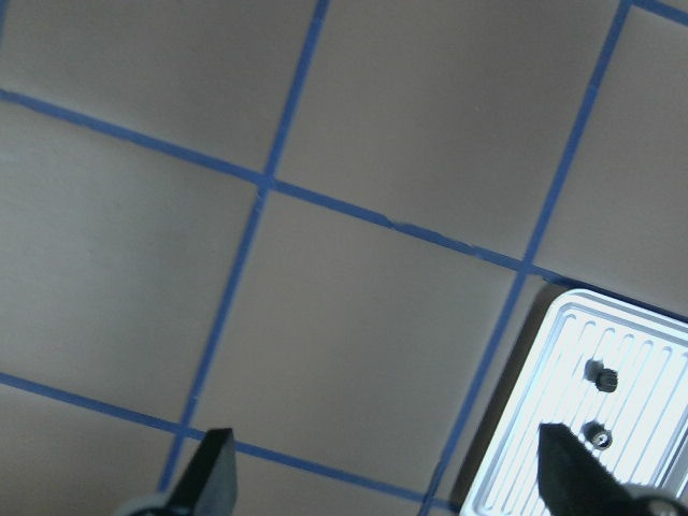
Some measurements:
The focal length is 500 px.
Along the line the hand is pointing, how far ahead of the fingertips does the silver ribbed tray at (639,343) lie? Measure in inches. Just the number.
11.7
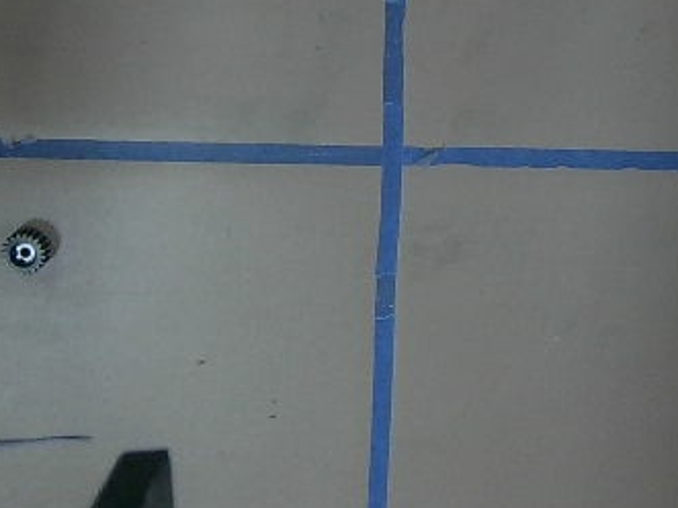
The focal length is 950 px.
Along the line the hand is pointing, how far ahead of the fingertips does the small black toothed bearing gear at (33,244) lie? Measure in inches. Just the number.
12.0
